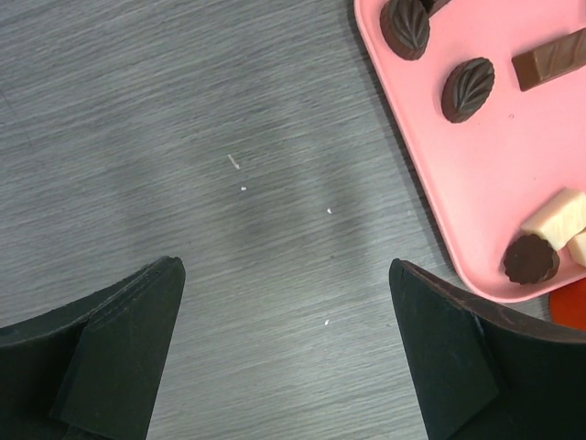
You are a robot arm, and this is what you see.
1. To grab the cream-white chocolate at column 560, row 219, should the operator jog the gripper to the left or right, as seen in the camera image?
Right.
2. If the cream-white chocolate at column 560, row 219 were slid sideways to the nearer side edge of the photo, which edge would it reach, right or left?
Right.
